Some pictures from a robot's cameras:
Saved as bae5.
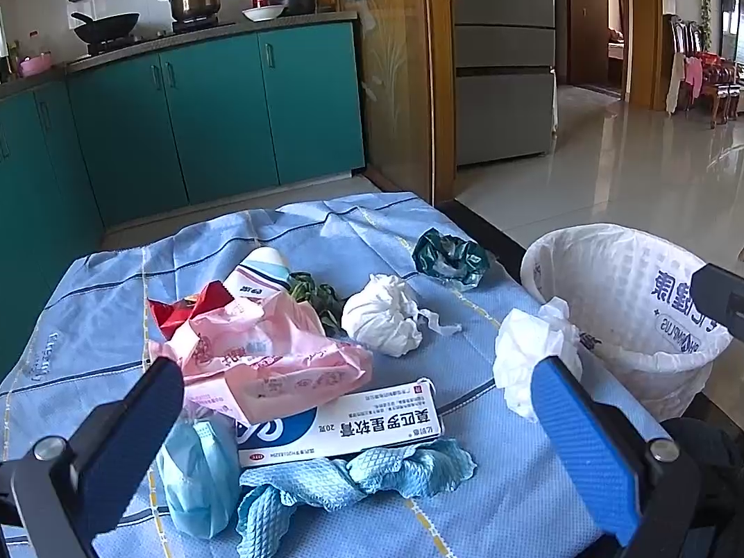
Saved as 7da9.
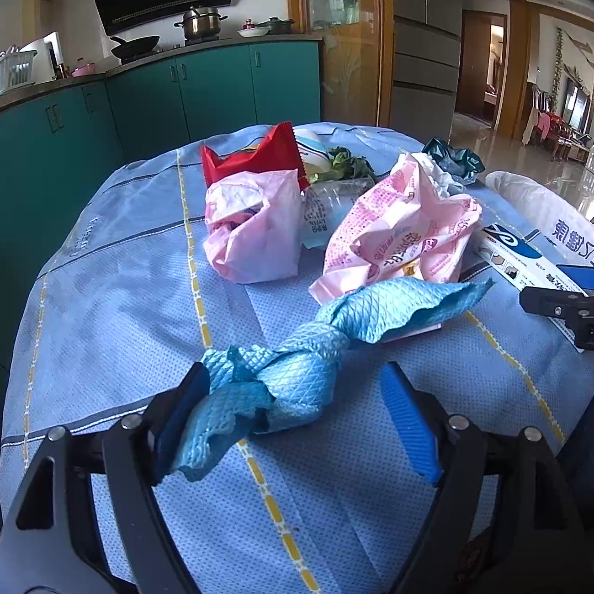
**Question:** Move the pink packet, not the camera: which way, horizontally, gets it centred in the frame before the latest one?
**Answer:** right

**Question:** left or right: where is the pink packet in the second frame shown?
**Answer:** right

